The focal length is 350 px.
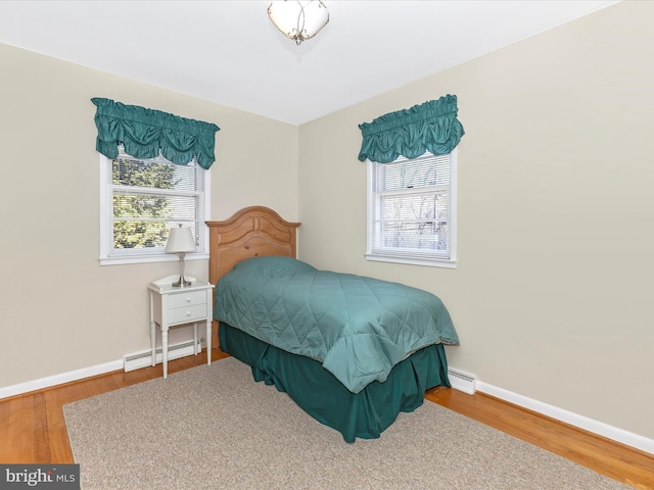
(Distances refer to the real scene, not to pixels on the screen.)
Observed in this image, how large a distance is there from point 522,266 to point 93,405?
3.04m

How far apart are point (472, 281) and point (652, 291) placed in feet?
3.23

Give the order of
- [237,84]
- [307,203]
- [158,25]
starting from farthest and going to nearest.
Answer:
1. [307,203]
2. [237,84]
3. [158,25]

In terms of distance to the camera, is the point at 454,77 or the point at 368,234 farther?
the point at 368,234

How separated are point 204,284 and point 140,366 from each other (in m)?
0.88

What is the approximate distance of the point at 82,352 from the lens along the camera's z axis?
2746mm

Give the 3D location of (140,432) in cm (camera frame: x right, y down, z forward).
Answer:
(-109, 110, 202)

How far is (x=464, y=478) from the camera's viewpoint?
167cm

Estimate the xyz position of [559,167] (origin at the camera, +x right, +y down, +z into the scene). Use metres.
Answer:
(1.47, -0.49, 2.18)

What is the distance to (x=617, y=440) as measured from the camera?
6.47 ft

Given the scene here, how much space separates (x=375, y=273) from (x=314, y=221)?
1.04m

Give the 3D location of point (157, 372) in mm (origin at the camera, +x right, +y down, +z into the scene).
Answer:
(-1425, 1072, 2910)

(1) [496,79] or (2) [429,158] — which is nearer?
(1) [496,79]

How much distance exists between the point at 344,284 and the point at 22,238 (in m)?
2.36

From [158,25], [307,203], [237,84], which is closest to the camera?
[158,25]

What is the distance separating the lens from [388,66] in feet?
8.87

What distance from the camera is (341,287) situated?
105 inches

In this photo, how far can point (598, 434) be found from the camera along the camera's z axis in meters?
2.04

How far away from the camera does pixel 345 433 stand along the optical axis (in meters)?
1.94

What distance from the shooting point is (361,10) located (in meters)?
2.02

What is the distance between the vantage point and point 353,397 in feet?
6.38

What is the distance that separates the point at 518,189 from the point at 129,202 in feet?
10.1
